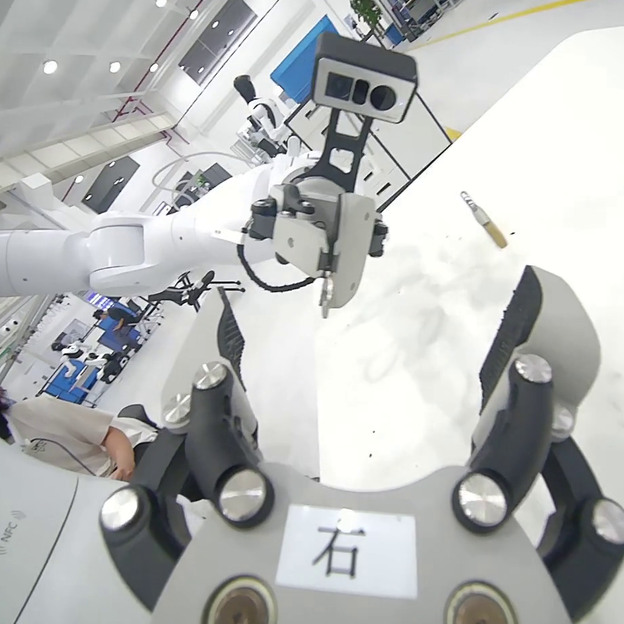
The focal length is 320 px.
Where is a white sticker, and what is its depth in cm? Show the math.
Position in the image: (330, 549)
Edge pixels: (282, 544), (416, 558)
Span in the image = √((416 − 282)² + (558 − 544)²) = 135 px
Real span ≈ 2.2 cm
Depth = focal length × real span ÷ span in the image = 320 × 2.2 ÷ 135 = 5.2 cm
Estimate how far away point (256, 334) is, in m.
3.036
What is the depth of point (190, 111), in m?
5.631
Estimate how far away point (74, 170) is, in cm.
483.1
